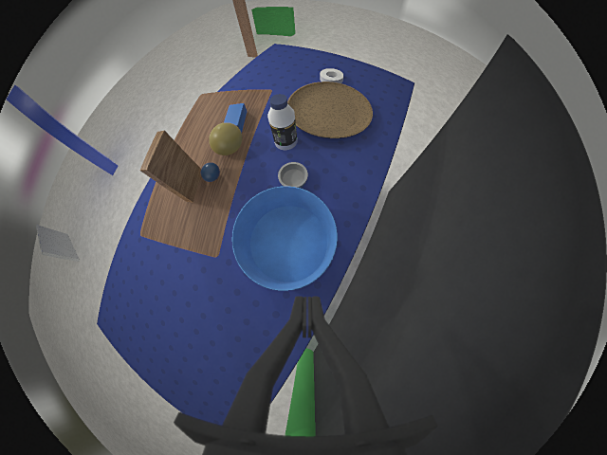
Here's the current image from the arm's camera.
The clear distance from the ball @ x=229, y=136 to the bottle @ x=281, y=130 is 66 millimeters.
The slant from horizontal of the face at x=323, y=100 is 0 degrees.
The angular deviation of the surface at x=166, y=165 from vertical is 0 degrees.
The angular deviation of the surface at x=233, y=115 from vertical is 90 degrees.
